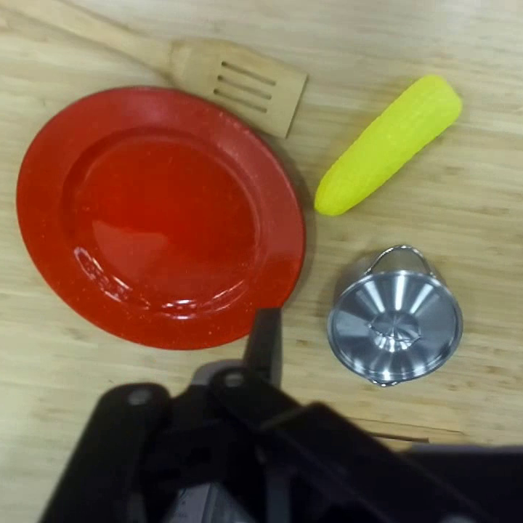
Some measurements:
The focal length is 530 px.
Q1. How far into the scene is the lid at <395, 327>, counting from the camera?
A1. 47.6 centimeters

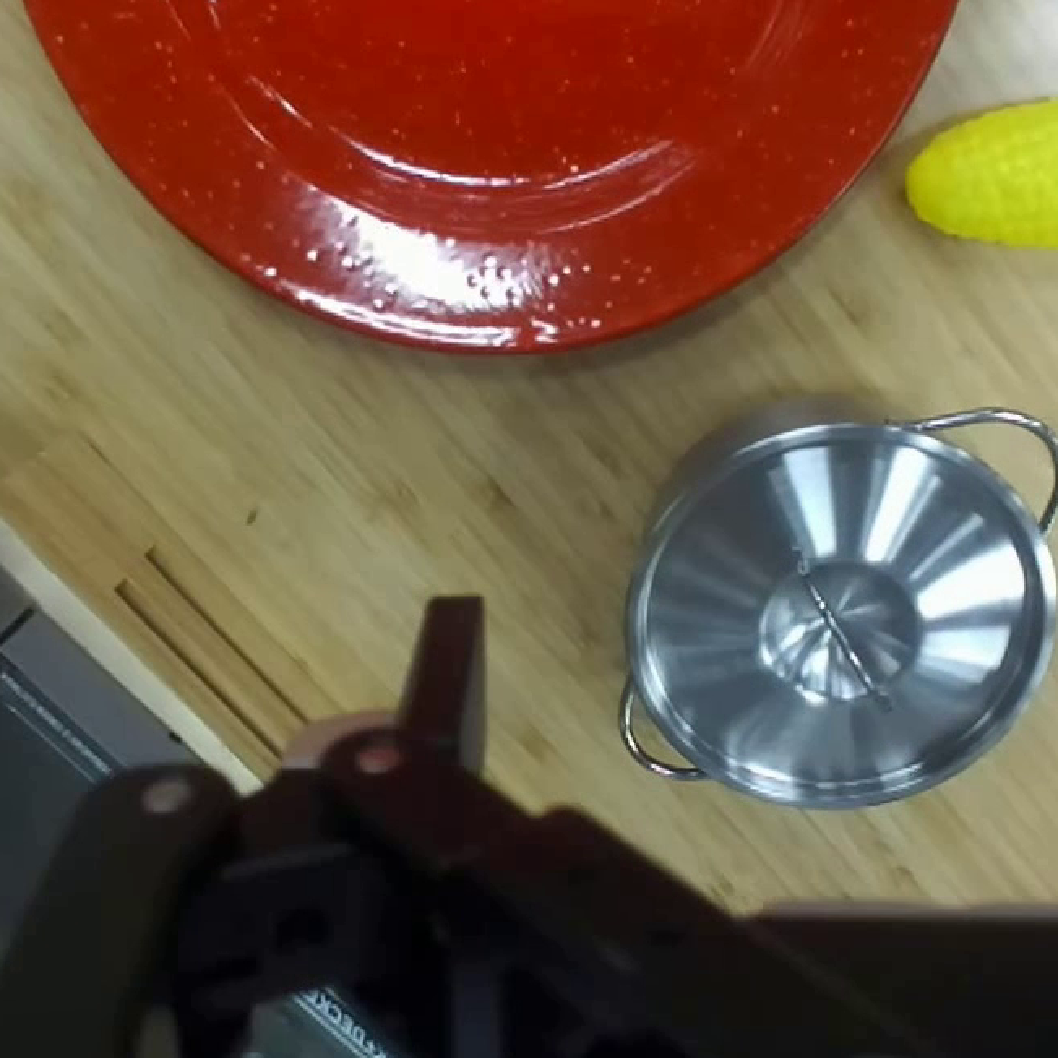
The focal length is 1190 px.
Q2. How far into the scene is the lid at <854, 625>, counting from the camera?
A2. 33.1 centimeters

